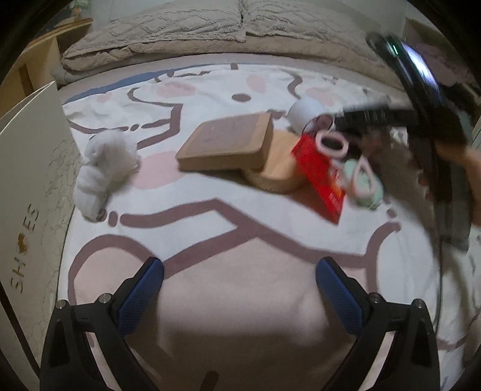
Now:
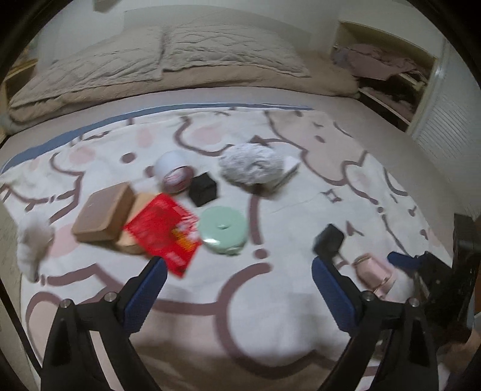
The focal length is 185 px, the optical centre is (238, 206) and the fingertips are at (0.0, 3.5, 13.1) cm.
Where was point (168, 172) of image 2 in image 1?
[316, 114]
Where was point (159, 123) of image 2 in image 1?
[267, 74]
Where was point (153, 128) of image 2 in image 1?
[263, 77]
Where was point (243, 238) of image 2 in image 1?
[382, 194]
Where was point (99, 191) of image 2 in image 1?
[215, 119]
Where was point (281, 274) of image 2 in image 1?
[404, 235]
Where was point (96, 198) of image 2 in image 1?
[216, 124]
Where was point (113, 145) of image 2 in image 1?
[217, 84]
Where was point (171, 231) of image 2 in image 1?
[326, 172]
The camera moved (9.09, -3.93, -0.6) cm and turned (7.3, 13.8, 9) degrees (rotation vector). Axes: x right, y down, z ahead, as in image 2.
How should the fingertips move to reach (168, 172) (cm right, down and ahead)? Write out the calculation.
Same point in image 1: (316, 114)
Lens distortion: too large to triangulate
Depth ≈ 17.5 cm
Right of the camera ≈ -7.1 cm
Down from the camera ≈ -3.4 cm
From the fingertips = (right, down, depth) - fingertips = (-7.1, -3.4, 17.5) - (0.0, 3.5, 13.1) = (-7.1, -6.9, 4.4) cm
Would the fingertips close on that exact spot? no
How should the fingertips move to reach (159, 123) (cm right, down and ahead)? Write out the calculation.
Same point in image 1: (267, 74)
Lens distortion: too large to triangulate
Depth ≈ 27.4 cm
Right of the camera ≈ -13.6 cm
Down from the camera ≈ -14.2 cm
From the fingertips = (right, down, depth) - fingertips = (-13.6, -14.2, 27.4) - (0.0, 3.5, 13.1) = (-13.6, -17.7, 14.3) cm
Would the fingertips close on that exact spot? no
